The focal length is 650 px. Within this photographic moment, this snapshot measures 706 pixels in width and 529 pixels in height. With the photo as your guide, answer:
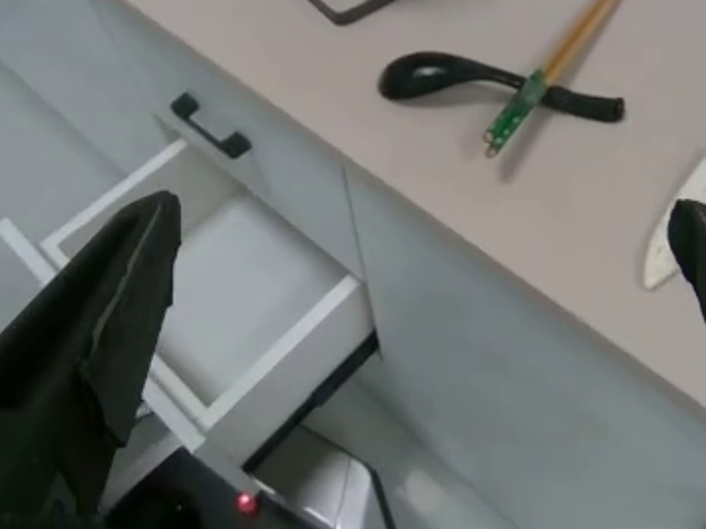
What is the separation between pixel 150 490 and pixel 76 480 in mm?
955

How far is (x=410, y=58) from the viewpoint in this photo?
41.3cm

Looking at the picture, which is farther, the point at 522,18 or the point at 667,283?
the point at 522,18

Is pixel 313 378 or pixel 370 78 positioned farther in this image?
pixel 313 378

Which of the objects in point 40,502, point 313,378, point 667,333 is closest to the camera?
point 40,502

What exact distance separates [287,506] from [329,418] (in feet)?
0.729

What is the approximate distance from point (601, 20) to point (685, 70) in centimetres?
6.9

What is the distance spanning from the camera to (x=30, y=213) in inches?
54.92

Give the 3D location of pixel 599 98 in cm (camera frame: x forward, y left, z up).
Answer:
(39.2, -15.4, 10.3)

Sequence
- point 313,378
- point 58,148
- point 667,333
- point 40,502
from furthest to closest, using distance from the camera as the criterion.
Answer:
point 58,148 → point 313,378 → point 667,333 → point 40,502

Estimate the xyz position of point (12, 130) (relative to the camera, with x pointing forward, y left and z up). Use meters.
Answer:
(1.508, 0.776, 0.309)

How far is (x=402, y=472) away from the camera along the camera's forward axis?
106.9 cm

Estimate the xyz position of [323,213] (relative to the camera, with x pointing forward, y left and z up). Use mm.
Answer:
(541, 23, 43)

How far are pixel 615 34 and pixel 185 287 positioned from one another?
616 mm

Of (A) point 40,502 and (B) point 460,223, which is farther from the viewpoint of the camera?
(B) point 460,223

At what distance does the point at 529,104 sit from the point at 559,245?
98 millimetres

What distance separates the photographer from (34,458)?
0.076m

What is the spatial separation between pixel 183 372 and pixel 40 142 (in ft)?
2.988

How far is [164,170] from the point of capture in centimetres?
81.6

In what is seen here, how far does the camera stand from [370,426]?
110.7cm

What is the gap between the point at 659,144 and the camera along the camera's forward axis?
380 millimetres

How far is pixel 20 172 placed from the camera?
145.0 cm

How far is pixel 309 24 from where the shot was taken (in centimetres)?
45.7
